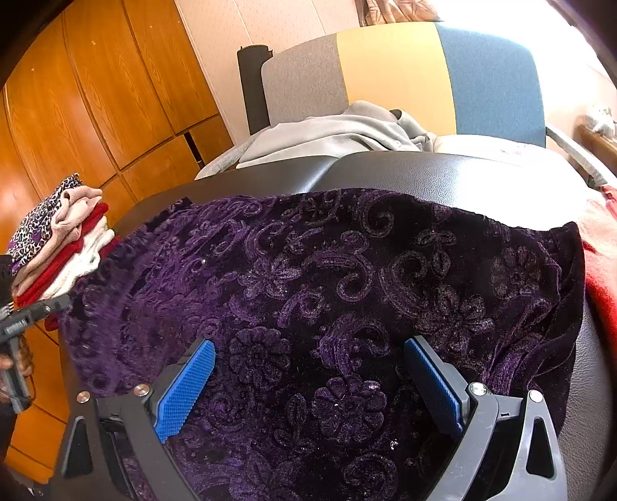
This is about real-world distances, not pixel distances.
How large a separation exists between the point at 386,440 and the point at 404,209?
0.128 m

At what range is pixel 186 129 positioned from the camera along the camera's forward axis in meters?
1.047

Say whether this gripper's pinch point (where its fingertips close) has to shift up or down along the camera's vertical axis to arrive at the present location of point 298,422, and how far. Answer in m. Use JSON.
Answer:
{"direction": "down", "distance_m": 0.038}

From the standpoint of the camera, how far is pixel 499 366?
0.254ft

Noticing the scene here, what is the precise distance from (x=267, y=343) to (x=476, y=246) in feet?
0.427

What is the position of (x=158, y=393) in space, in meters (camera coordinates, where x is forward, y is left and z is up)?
(0.060, 0.050, -0.041)

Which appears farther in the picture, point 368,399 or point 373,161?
point 373,161

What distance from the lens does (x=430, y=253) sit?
12.1cm

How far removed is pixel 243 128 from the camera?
4.126 ft

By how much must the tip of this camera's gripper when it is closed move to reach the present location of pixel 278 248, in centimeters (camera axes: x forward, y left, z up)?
(4.0, 2.2, 5.2)

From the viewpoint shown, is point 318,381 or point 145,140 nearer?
point 318,381

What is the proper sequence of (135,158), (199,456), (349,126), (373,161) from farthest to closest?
(135,158)
(349,126)
(373,161)
(199,456)

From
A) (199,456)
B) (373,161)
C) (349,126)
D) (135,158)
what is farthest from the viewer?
(135,158)

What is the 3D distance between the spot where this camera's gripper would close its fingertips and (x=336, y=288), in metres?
0.031

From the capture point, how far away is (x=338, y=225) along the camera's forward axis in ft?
0.524

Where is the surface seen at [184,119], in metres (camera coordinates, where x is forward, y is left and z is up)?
(1.015, 0.692, 0.853)

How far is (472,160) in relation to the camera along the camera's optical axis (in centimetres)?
25.7

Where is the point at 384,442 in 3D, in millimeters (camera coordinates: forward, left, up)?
(81, -34, -77)

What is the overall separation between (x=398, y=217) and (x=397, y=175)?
171mm

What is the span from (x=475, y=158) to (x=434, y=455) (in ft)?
1.205

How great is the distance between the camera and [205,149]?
1185 millimetres

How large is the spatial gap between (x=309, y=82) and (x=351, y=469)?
1.044 metres

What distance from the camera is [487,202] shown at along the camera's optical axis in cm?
19.0

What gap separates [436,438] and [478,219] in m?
0.118

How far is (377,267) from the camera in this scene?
13.3 centimetres

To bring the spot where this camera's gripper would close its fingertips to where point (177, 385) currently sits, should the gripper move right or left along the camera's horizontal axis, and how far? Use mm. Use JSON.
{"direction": "left", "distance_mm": 47}
